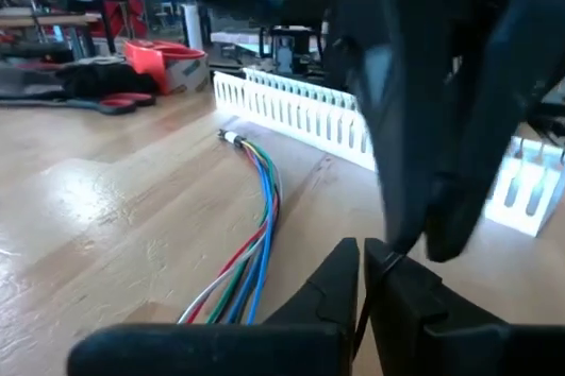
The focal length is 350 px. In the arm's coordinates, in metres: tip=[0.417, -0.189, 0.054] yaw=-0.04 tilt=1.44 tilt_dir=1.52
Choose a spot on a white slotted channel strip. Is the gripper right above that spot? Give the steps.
White slotted channel strip: at (301, 106)
Where the gripper would land: (357, 254)
Offset right in the image ≈ -0.034 m
Offset up in the image ≈ 0.262 m
Image right, in the arm's axes = (cos(yaw), sin(yaw)) = (cos(-0.04), sin(-0.04)) = (0.999, -0.040)
Image up, in the arm's axes = (-sin(yaw), cos(yaw)) = (0.040, 0.999)
Move = offset right * image right + offset up * image up = -0.034 * (0.999, -0.040) + 0.262 * (0.040, 0.999) = (-0.023, 0.263) m
Goal = tip + move = (0.417, -0.189) + (-0.023, 0.263) = (0.394, 0.074) m
Distance to move = sqrt((-0.023)^2 + 0.263^2) = 0.264 m
Lined up (within 0.02 m)? 0.264 >= 0.02, so no
